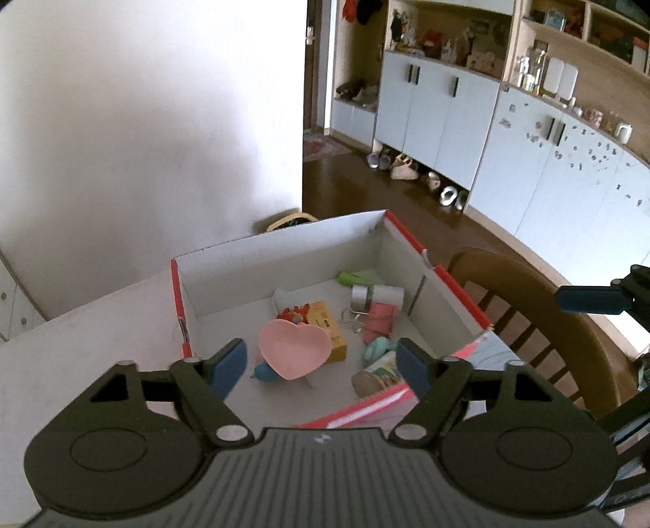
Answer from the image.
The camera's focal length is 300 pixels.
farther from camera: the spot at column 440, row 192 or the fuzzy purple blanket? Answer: not in view
